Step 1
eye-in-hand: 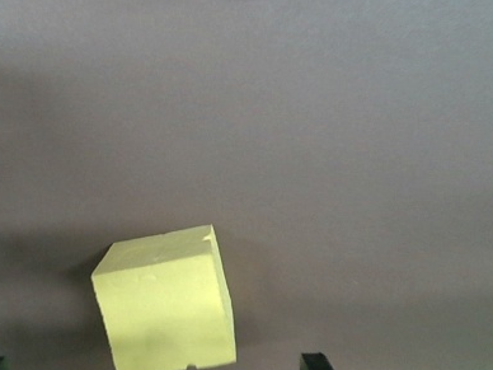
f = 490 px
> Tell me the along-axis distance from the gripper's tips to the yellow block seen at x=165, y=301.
Something like 7.4 centimetres.
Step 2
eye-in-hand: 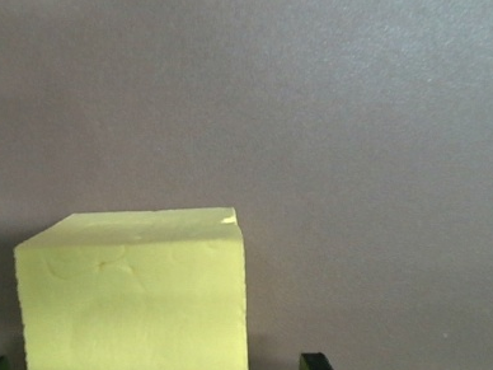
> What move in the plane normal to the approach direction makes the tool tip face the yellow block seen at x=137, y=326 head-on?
Correction is 0.2 centimetres to the left and 2.8 centimetres up.
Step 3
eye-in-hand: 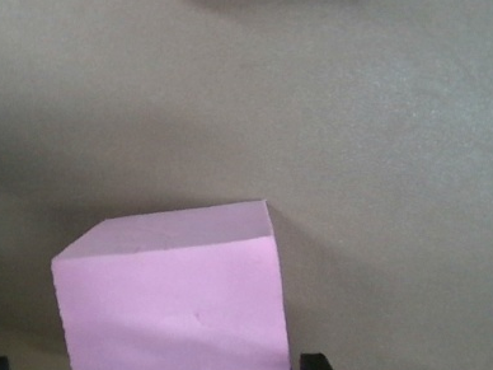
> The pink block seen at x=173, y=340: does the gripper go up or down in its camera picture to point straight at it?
Direction: up.
